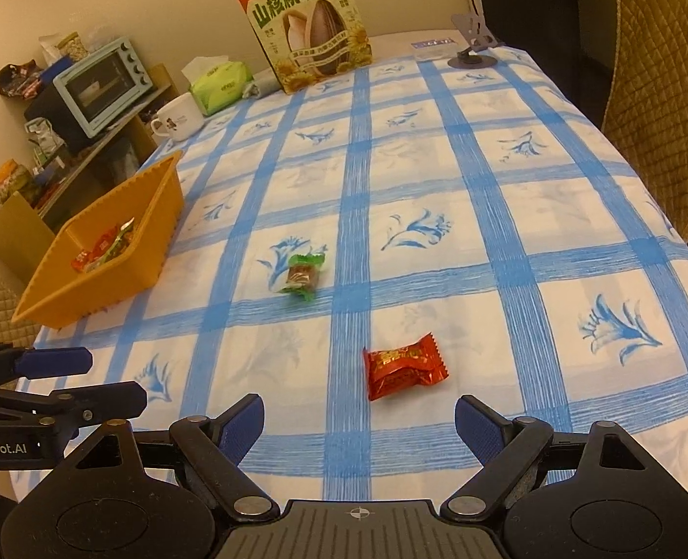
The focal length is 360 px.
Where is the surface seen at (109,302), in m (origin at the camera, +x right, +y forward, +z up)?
(-0.278, 0.369, -0.021)

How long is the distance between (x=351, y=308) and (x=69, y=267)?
1.597ft

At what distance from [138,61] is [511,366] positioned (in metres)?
1.697

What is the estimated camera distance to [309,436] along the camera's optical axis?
20.7 cm

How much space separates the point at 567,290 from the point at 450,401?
0.373ft

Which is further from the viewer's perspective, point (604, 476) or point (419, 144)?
point (419, 144)

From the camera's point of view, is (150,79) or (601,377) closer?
(601,377)

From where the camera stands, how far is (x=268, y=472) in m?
0.199

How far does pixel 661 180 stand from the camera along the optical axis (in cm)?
58.4

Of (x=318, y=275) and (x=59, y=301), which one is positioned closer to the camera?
(x=318, y=275)

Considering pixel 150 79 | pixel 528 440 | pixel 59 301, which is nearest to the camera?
pixel 528 440

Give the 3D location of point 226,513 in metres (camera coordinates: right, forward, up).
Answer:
(-0.021, 0.052, -0.040)

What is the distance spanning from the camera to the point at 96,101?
102.2 cm

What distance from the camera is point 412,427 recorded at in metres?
0.192

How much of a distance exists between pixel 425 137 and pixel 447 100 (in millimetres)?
109

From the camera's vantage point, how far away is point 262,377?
0.246m

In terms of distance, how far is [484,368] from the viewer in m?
0.202

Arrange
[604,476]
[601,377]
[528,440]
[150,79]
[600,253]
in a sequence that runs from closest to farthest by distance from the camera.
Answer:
[604,476]
[528,440]
[601,377]
[600,253]
[150,79]

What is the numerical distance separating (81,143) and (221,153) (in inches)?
37.18

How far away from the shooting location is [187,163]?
571mm

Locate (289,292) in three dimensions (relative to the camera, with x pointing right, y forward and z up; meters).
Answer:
(-0.042, 0.279, -0.010)

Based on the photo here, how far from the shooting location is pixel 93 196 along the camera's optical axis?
4.275 ft

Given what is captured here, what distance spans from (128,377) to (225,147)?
406 mm
